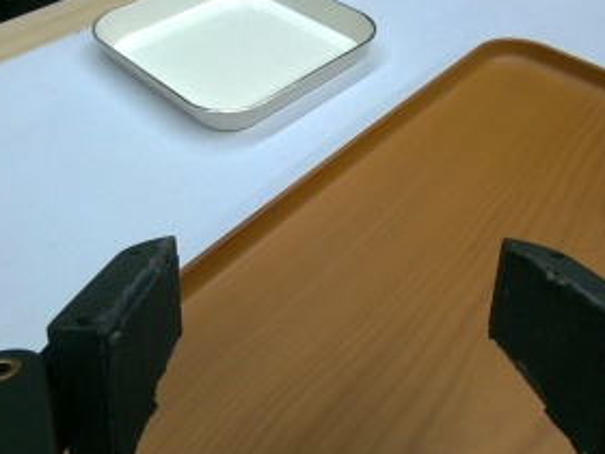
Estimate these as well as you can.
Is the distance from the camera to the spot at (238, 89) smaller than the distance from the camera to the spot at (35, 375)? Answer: no
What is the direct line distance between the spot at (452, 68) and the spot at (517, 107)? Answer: ~1.9 inches
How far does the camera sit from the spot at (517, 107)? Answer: ~11.7 inches
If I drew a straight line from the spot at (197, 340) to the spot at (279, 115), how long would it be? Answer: ~6.1 inches
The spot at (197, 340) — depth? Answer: ~7.6 inches
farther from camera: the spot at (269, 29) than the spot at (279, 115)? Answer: yes
